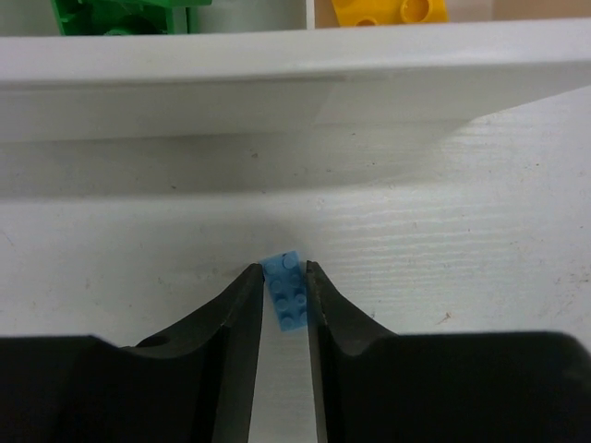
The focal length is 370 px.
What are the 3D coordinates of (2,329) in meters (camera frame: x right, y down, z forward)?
(-0.126, 0.045, 0.154)

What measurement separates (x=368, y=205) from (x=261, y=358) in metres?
0.079

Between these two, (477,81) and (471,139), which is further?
(471,139)

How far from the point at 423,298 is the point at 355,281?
0.030m

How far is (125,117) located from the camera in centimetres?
10.0

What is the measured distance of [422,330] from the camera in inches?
6.13

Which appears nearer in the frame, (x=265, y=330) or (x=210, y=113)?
(x=210, y=113)

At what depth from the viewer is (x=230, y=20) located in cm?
14.3

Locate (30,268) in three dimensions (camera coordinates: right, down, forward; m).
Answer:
(-0.113, 0.019, 0.152)

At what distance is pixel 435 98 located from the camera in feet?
0.309

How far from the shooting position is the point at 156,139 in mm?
149

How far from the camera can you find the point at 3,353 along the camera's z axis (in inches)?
1.32

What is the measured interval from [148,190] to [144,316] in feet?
0.175

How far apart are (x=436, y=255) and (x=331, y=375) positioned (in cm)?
11.2

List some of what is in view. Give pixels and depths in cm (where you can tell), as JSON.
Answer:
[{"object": "small light blue brick", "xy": [289, 291], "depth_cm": 15.1}, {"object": "yellow-orange brick", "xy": [388, 9]}]

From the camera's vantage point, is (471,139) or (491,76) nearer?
(491,76)

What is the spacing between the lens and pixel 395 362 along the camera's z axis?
0.109 ft

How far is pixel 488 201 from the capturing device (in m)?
0.152
